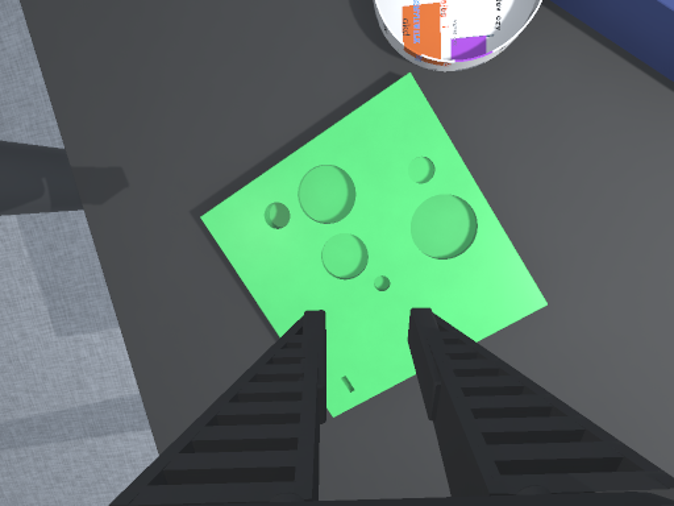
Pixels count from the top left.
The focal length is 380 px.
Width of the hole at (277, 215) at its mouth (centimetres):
2.1 cm
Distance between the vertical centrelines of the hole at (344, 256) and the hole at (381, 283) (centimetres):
3.7 cm
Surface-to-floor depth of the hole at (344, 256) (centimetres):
0.6 cm
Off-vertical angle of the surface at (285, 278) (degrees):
90°
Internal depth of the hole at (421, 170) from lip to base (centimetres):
0.4 cm
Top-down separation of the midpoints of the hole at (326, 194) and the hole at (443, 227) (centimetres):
9.4 cm
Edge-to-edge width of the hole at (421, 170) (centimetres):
2.0 cm
